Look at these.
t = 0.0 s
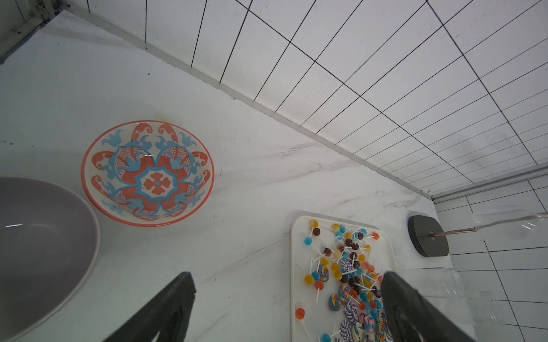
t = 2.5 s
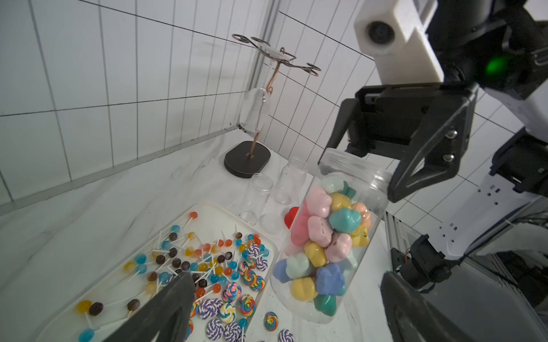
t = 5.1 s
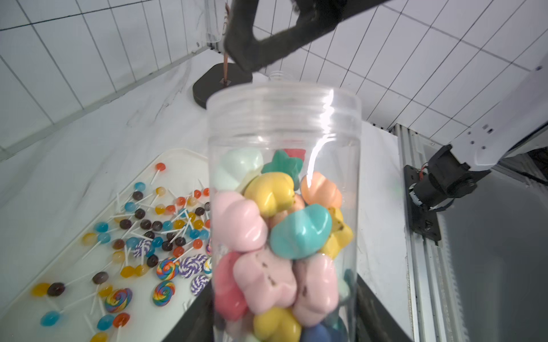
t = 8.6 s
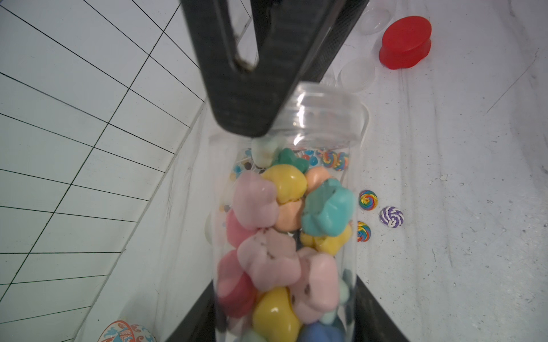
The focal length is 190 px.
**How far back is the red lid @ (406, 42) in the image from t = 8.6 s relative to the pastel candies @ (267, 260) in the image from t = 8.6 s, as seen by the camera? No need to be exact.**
I'd say 22 centimetres.

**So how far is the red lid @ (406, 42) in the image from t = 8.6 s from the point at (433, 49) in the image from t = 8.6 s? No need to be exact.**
I'd say 5 centimetres.

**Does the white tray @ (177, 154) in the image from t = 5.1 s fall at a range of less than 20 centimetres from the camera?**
Nope

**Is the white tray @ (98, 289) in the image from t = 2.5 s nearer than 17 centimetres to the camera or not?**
Nope

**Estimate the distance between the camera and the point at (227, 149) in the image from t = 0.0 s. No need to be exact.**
Depth: 34 centimetres.

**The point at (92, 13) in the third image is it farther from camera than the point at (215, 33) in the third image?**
Nope

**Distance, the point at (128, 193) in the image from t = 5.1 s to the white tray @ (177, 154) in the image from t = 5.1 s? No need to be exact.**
Somewhere around 10 centimetres.

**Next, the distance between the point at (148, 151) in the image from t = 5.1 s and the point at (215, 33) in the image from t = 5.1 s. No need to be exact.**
I get 51 centimetres.

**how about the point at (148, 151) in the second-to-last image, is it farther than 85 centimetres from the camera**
Nope

